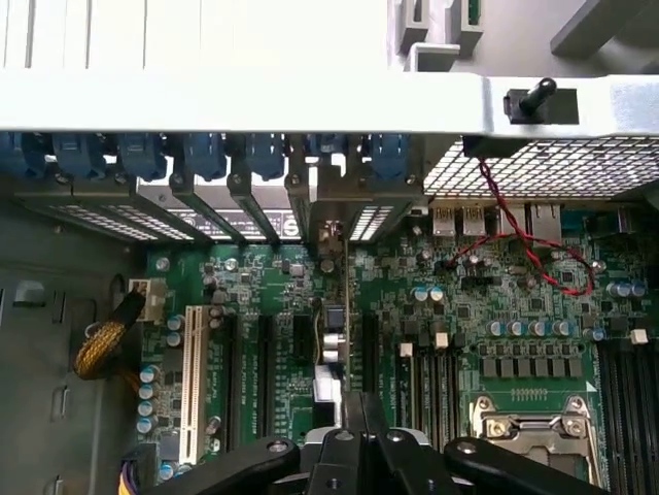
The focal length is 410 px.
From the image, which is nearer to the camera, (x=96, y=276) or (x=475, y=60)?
(x=96, y=276)

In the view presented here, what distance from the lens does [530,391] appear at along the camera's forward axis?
0.792 feet

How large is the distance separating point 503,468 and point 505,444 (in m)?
0.171

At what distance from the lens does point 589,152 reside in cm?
15.7

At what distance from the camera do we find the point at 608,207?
23.8 centimetres

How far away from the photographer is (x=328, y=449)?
94 millimetres

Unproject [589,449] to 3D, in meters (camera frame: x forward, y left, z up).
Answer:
(0.234, -0.152, -0.115)

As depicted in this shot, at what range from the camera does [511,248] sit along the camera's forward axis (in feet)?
0.823

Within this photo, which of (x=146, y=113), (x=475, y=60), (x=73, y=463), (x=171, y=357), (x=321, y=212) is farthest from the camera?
(x=475, y=60)

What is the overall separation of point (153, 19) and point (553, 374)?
359 millimetres

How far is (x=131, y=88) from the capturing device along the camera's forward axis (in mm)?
102

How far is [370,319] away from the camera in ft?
0.784

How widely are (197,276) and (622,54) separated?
0.329 metres

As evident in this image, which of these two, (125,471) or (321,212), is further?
(125,471)

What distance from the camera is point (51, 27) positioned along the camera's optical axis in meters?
0.288

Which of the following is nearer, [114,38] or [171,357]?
[171,357]

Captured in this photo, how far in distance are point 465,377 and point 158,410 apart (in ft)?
0.599

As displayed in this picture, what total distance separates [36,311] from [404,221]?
0.631 ft

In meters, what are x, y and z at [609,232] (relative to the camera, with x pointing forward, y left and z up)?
(0.242, -0.169, 0.012)

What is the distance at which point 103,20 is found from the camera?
0.290 m

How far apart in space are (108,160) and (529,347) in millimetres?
242

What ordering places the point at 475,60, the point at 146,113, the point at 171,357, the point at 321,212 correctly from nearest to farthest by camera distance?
the point at 146,113 → the point at 321,212 → the point at 171,357 → the point at 475,60

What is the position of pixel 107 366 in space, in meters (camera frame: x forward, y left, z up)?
(0.200, 0.110, -0.057)
